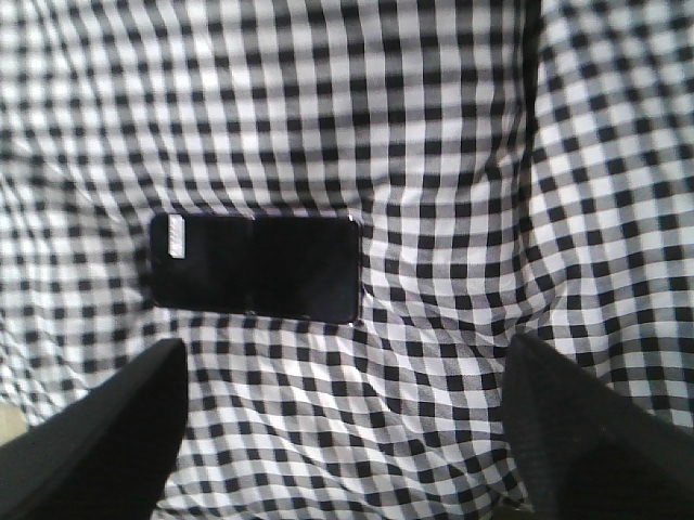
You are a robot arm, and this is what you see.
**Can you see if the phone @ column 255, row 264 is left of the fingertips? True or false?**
True

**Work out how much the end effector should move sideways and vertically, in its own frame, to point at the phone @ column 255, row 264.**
Left 6.5 cm, then down 8.1 cm

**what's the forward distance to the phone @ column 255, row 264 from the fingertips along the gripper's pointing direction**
25.5 cm

